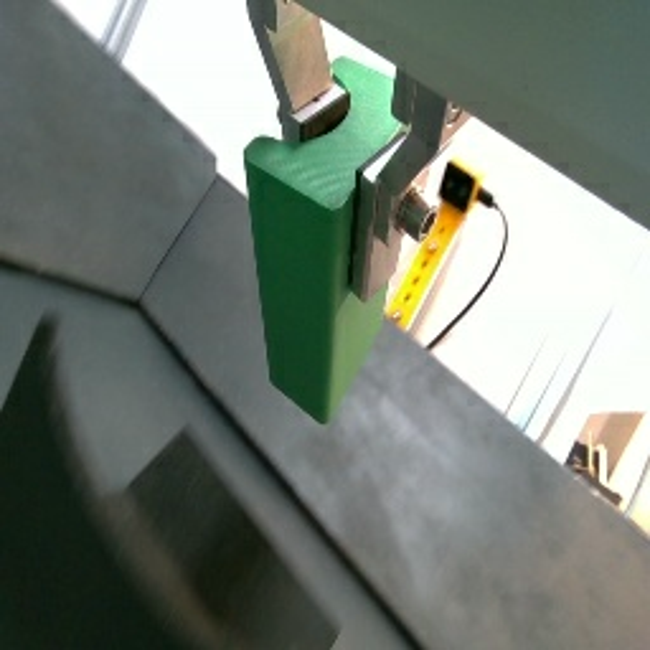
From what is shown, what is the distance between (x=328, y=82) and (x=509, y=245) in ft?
1.488

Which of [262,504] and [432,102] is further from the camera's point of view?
[262,504]

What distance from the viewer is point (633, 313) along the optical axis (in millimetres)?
431

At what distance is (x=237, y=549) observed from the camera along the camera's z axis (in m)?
0.201

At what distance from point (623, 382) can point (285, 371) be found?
40.7cm

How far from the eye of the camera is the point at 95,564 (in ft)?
0.374

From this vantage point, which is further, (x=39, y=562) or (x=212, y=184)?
(x=212, y=184)

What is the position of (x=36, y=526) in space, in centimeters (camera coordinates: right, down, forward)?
(-9.0, 4.8, 12.6)

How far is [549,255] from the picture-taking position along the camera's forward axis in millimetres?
497

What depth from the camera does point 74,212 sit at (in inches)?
14.66

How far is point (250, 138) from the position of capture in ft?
2.271

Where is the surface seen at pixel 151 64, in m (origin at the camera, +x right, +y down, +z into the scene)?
(-0.347, -0.412, 0.822)

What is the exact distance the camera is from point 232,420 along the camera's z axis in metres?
0.369

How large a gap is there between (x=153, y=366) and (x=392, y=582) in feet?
0.810

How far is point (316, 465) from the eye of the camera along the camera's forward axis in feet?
1.143

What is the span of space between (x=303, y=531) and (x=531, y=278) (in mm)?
378

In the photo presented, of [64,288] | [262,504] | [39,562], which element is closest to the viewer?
[39,562]

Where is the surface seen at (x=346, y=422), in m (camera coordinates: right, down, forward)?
(0.028, 0.067, 0.376)

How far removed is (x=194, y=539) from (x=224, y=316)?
0.825 ft

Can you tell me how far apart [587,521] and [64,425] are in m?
0.405

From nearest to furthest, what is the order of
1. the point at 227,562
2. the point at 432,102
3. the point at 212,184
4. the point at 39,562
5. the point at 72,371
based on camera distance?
the point at 432,102 → the point at 39,562 → the point at 227,562 → the point at 72,371 → the point at 212,184

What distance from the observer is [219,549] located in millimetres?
200
